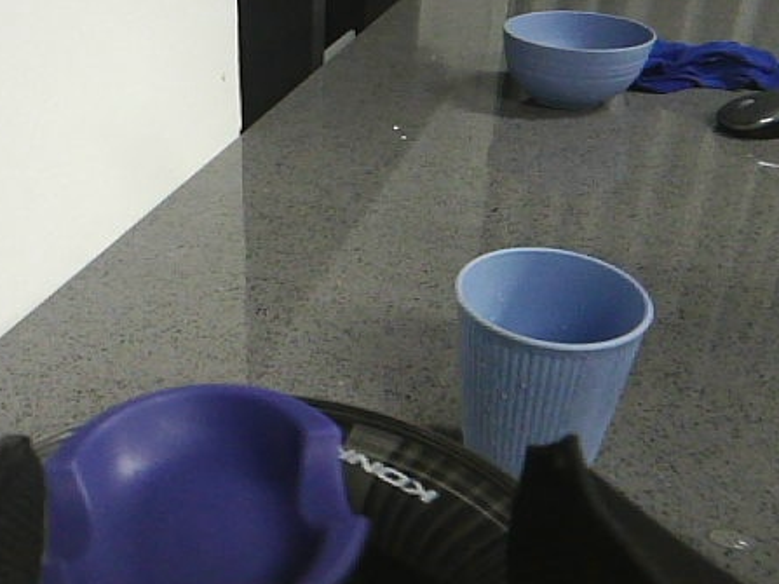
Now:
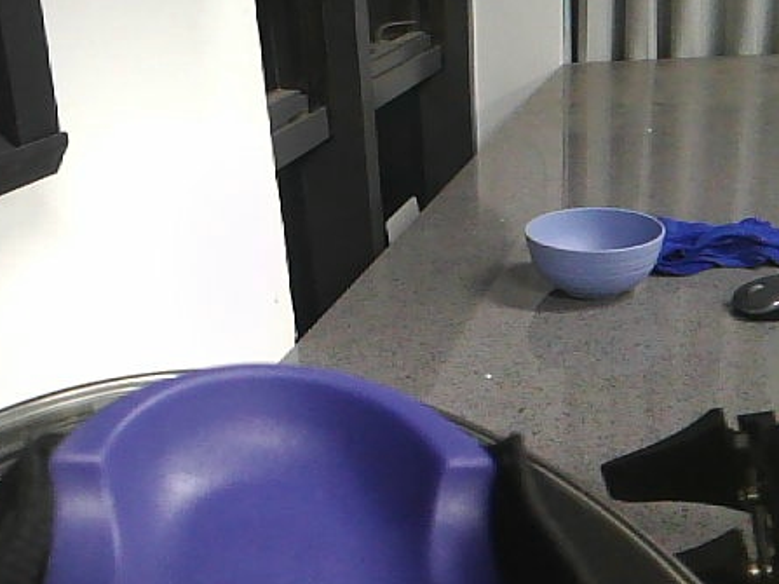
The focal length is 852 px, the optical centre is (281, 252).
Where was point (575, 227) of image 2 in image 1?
[559, 27]
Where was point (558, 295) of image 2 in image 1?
[531, 104]
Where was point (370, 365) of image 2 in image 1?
[326, 158]
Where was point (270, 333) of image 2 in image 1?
[216, 115]
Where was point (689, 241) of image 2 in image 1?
[670, 57]
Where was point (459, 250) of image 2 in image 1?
[420, 56]
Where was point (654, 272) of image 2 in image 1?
[633, 86]
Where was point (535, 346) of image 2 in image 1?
[508, 149]
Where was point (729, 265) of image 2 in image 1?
[709, 86]
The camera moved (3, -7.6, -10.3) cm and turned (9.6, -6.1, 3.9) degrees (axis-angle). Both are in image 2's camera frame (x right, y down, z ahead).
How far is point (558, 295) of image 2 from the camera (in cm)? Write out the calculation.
Match in image 1: (531, 104)
Lens distortion: small
With the camera's turn undone = (531, 104) rotated by (-9.6, 6.1, -3.9) degrees = (622, 225)
Disparity in y = 225 − 295 = -70 px
Pixels from centre = 225 − 252 = -27 px
Depth = (focal length × move down − pixels from centre × move ahead) / disparity = (852 × (-7.6) − (-27) × (-10.3)) / (-70) = (-6475.2 − 278.1) / (-70) = -6753.3 / (-70) = 96.5 cm
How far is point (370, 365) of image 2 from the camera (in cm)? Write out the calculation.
Match in image 1: (326, 158)
Lens distortion: small
With the camera's turn undone = (326, 158) rotated by (-9.6, 6.1, -3.9) degrees = (416, 295)
Disparity in y = 295 − 365 = -70 px
Pixels from centre = 295 − 252 = 43 px
Depth = (focal length × move down − pixels from centre × move ahead) / disparity = (852 × (-7.6) − 43 × (-10.3)) / (-70) = (-6475.2 − (-442.9)) / (-70) = -6032.3 / (-70) = 86.2 cm
